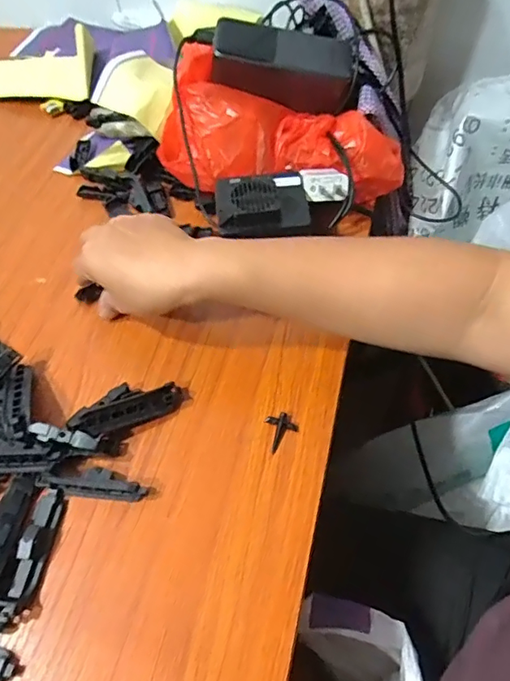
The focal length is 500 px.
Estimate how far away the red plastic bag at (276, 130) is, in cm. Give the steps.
Edges: (176, 79), (403, 180)
Real size ≈ 23.7 cm
Size in the image = √((403 - 176)² + (180 - 79)²) = 248 px
Distance = focal length × real size / size in the image = 500 × 23.7 / 248 = 47.8 cm
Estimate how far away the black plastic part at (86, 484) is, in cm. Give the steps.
Edges: (36, 479), (149, 489)
Real size ≈ 7.4 cm
Size in the image = √((149 - 36)² + (489 - 479)²) = 113 px
Distance = focal length × real size / size in the image = 500 × 7.4 / 113 = 32.7 cm
